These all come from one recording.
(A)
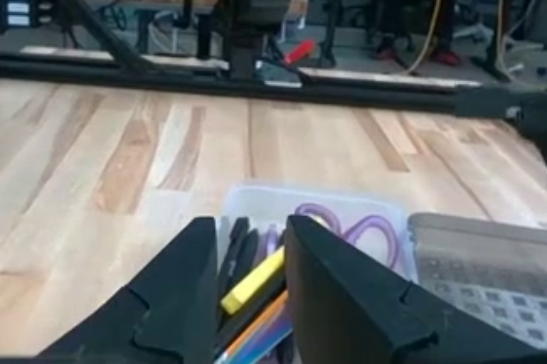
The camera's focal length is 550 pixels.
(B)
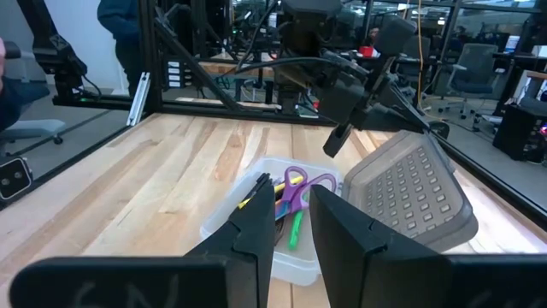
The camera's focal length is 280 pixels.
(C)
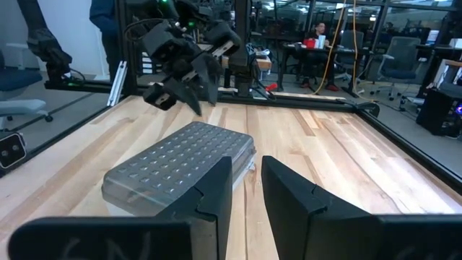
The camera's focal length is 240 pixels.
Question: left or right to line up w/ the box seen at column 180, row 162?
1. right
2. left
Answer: 2

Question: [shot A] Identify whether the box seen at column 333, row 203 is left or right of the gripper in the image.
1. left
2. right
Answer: 2

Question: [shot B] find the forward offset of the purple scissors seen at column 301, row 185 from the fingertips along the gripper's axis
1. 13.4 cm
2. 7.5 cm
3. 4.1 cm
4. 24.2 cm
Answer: 4

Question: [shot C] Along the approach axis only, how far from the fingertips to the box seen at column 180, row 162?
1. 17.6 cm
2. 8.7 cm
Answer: 1

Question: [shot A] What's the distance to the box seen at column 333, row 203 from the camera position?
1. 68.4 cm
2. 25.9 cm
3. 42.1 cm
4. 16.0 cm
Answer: 3

